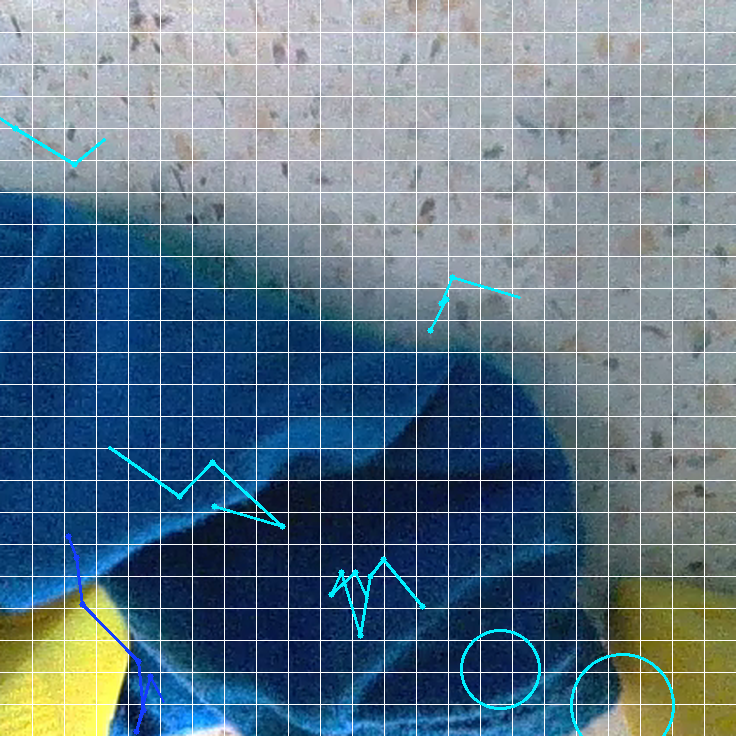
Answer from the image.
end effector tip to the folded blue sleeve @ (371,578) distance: 1.3 centimetres
